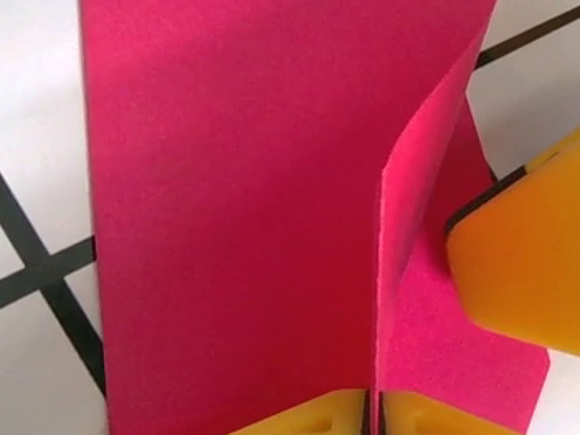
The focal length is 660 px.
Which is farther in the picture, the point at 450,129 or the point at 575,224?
the point at 450,129

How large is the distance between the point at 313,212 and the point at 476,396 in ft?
0.16

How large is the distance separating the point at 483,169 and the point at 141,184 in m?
0.08

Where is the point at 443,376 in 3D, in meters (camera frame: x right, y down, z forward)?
(0.031, 0.032, 0.129)

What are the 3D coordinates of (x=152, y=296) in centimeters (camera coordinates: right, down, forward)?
(-2.2, 1.3, 11.1)

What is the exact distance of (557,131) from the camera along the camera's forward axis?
6.99 inches

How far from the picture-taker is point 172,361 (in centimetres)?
10.9

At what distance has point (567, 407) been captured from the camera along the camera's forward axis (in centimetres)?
14.3

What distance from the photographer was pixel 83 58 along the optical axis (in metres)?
0.12

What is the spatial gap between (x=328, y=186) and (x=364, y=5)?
0.05m

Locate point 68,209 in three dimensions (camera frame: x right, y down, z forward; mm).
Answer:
(-35, -1, 110)

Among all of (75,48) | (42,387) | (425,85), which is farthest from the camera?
(425,85)

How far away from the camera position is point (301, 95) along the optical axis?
13.8 cm

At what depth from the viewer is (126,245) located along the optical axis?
0.11m

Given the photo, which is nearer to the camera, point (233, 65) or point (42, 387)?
point (42, 387)

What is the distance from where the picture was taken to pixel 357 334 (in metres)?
0.12

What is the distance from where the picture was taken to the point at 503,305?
0.10m

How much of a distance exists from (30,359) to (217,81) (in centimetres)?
6.0

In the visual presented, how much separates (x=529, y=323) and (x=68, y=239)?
0.237 feet

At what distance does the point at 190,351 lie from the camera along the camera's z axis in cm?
11.0

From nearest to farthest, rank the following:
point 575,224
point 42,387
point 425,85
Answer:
point 575,224, point 42,387, point 425,85

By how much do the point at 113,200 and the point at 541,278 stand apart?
70 millimetres
